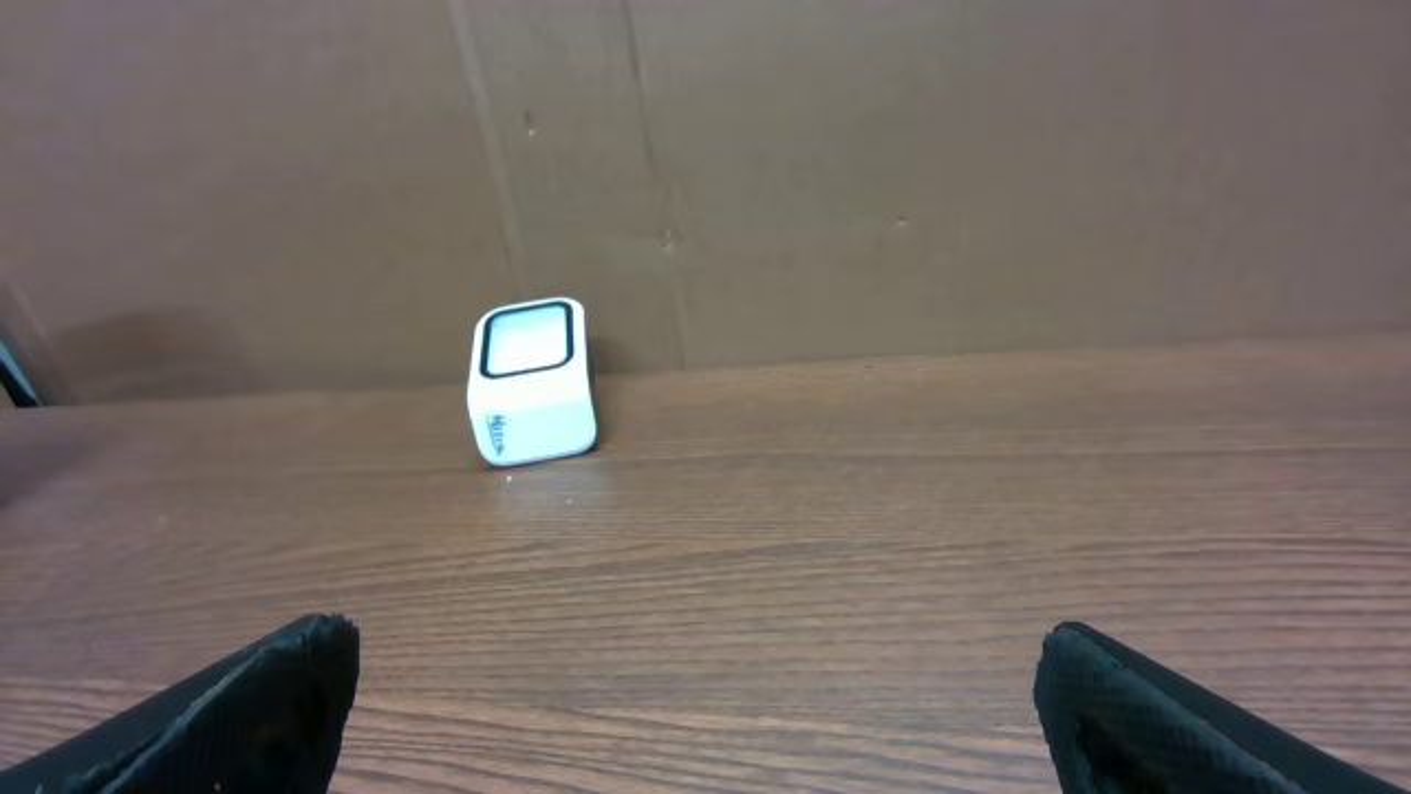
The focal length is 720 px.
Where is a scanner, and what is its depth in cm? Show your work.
Position in the image: (534, 409)
Edges: (467, 390), (590, 375)
Size in the image = √((590 − 467)² + (390 − 375)²) = 124 px
Physical size ≈ 9.3 cm
Depth = focal length × physical size / size in the image = 720 × 9.3 / 124 = 54.0 cm
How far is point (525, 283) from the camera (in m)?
0.686
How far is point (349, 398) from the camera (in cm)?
74.9
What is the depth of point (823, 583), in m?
0.386
